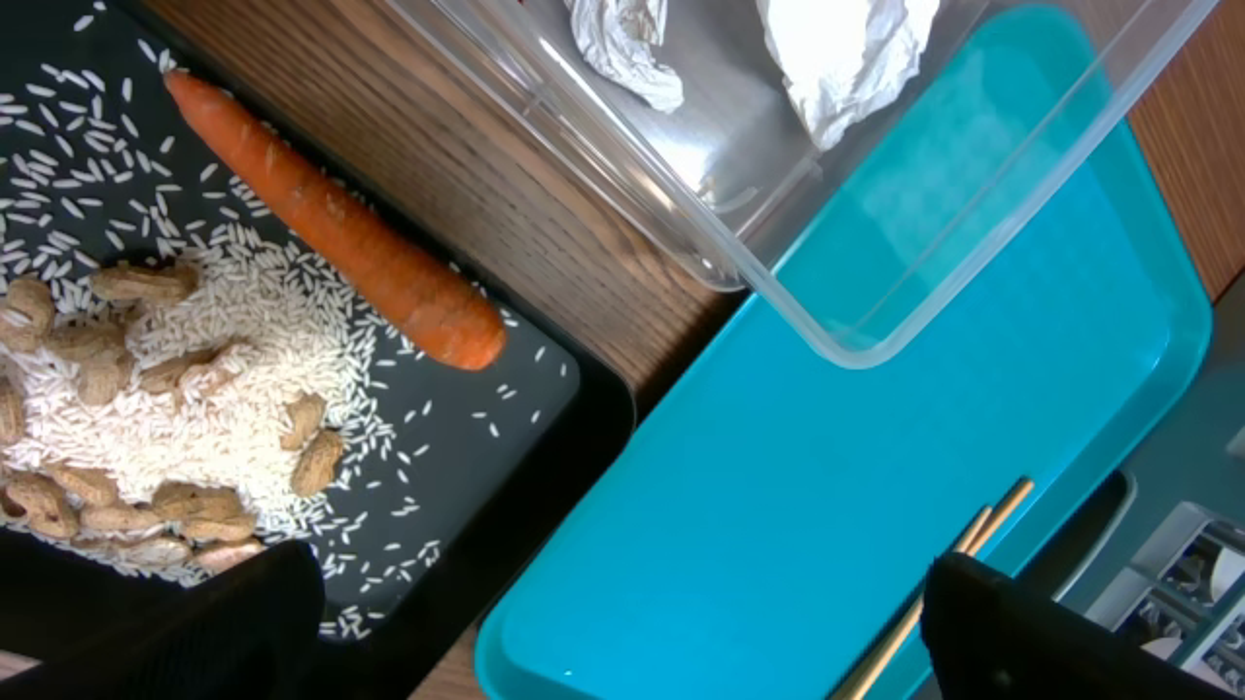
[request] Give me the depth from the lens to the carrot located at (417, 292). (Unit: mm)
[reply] about 212 mm
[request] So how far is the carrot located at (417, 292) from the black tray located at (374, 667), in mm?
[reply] about 171 mm
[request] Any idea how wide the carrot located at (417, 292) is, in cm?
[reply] about 2.1 cm
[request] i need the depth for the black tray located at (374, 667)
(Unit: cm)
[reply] about 27.0 cm
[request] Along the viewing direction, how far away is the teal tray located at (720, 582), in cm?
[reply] about 34.1 cm
